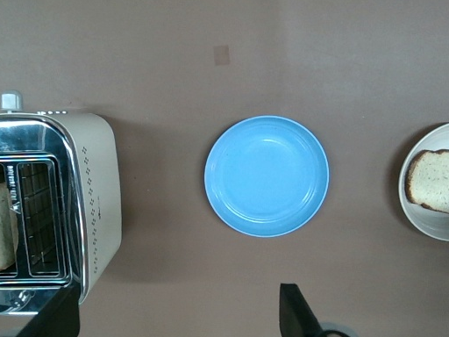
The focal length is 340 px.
Which thirds line could the toaster at pixel x=54, y=160 reach without crossing the centre of the frame: right or left?
Left

Measuring sideways from the toaster at pixel x=54, y=160, which edge of the frame, right or left, could a ruler reach only in the longest distance?
Right

